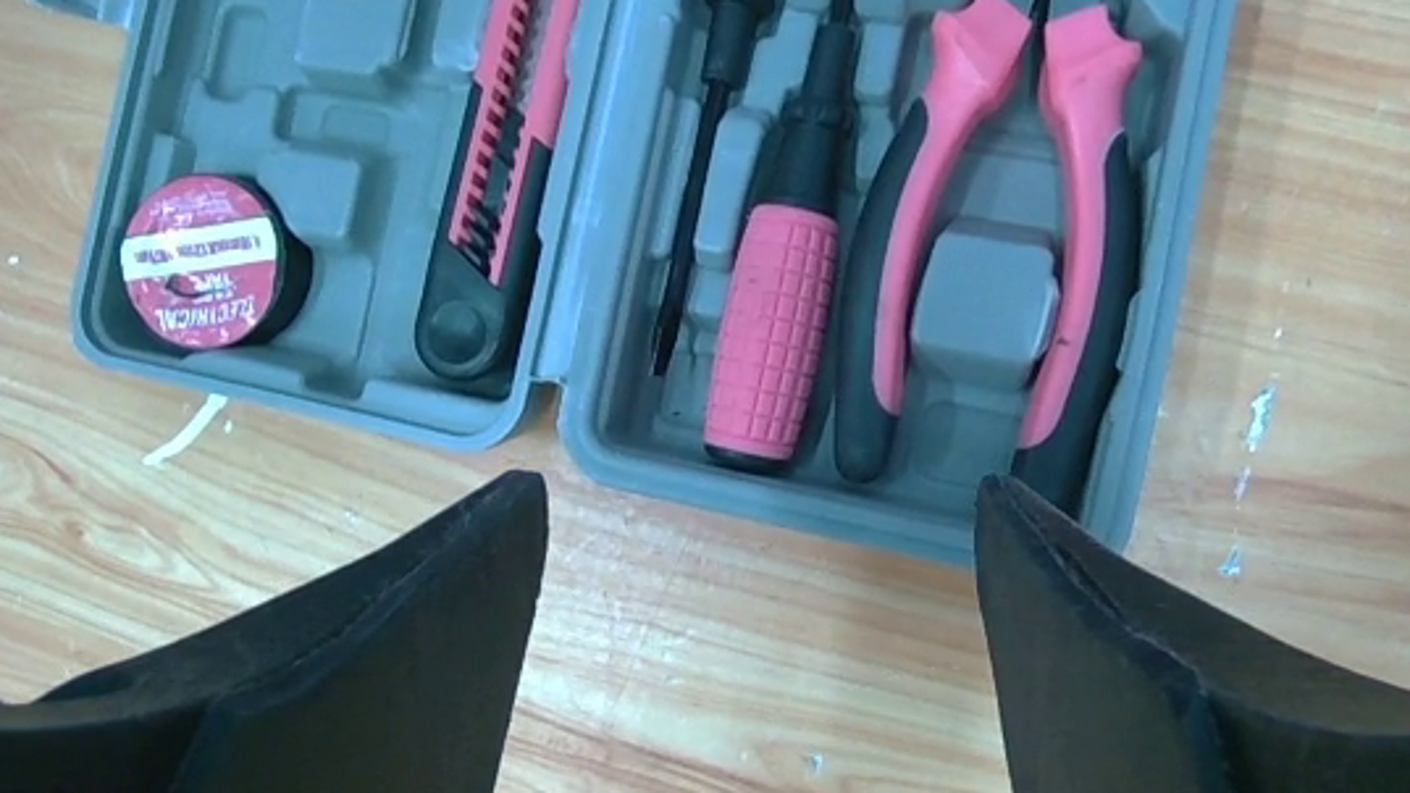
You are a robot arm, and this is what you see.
Q: Confirm or deny: the round pink tape measure located at (216,271) is wider than 3 cm.
A: yes
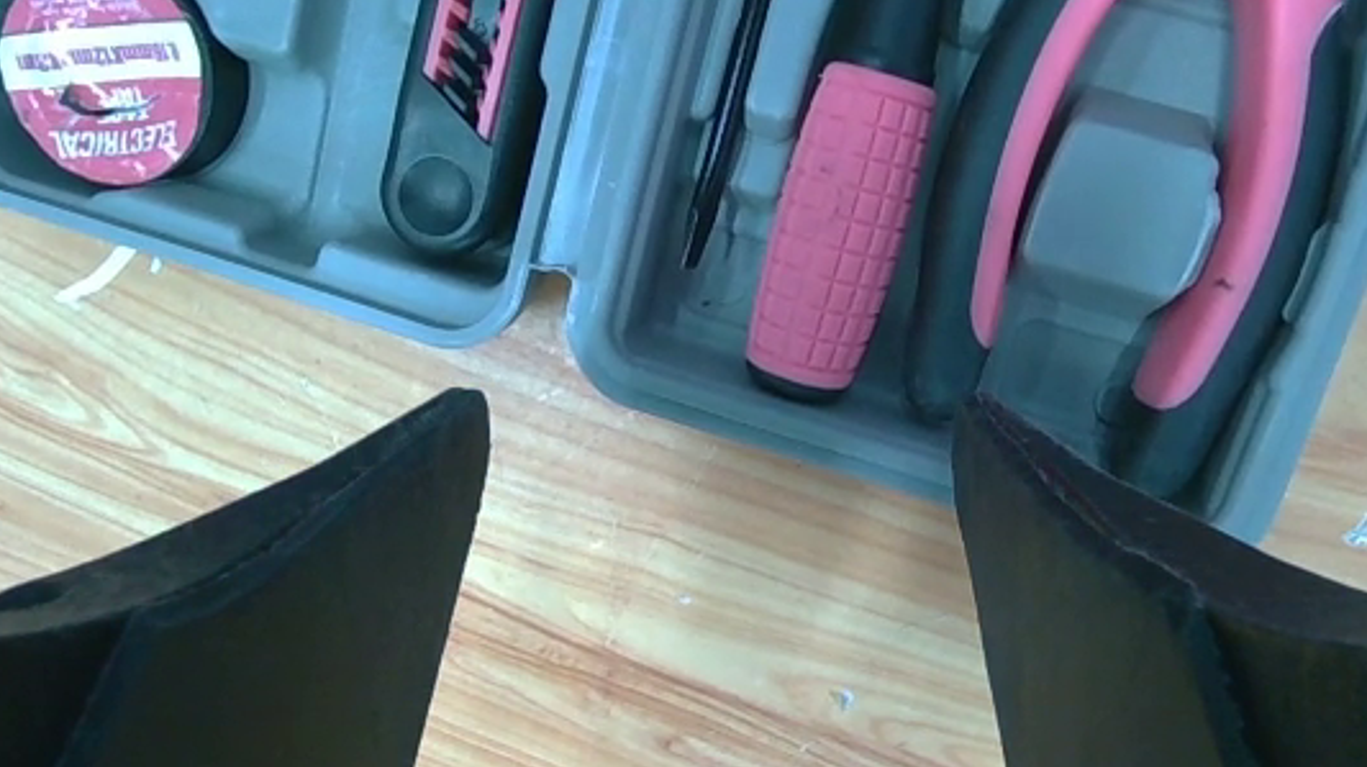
Q: Confirm or deny: the pink ribbed handle located at (860,152) is wider than 5 cm.
A: no
